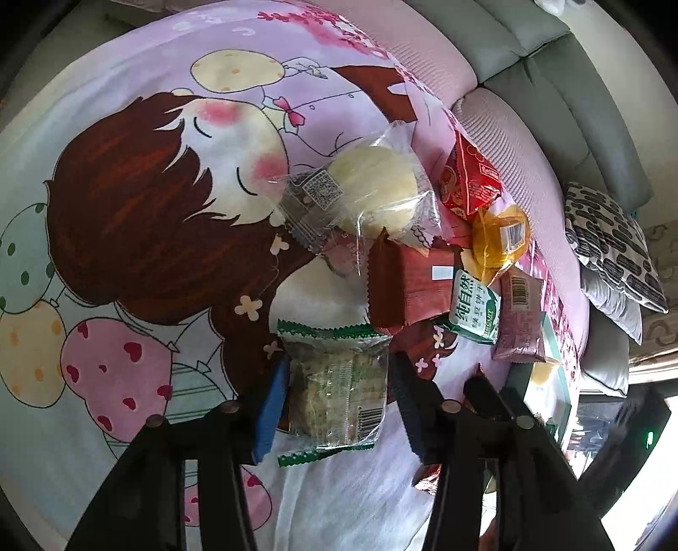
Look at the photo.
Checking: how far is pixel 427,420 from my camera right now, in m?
About 0.073 metres.
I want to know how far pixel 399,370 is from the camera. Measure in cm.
The depth is 10.3 centimetres.
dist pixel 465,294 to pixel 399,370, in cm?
approx 9.6 centimetres
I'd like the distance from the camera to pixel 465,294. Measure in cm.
I'd say 16.8 centimetres.
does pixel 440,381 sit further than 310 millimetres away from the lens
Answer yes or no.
No
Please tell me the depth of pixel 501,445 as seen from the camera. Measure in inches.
Somewhere near 2.4 inches.
